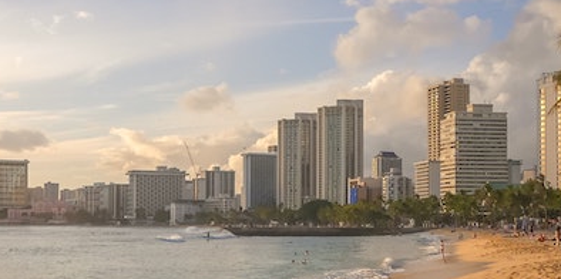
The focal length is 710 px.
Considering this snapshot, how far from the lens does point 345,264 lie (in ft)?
153

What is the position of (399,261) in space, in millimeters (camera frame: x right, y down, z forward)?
(7858, 8232, 49306)

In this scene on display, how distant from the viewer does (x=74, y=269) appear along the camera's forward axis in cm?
3916

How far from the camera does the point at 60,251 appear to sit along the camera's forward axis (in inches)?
2558

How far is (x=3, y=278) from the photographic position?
3282 centimetres

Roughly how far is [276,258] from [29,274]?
78.7ft

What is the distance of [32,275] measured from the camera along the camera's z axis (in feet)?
113

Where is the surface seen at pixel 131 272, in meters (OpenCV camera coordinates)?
(-7.93, 7.12, 37.16)

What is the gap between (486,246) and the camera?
197ft

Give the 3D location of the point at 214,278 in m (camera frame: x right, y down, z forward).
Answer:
(-3.23, 6.76, 34.32)

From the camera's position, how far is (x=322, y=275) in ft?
115

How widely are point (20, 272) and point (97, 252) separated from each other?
26.9 meters

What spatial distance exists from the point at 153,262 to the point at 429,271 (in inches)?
771

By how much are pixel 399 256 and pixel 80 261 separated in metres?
24.3

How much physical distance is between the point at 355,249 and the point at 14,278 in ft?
150

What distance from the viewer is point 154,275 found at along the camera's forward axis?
35406 mm

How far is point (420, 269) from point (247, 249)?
130ft

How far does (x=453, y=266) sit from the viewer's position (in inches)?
1525
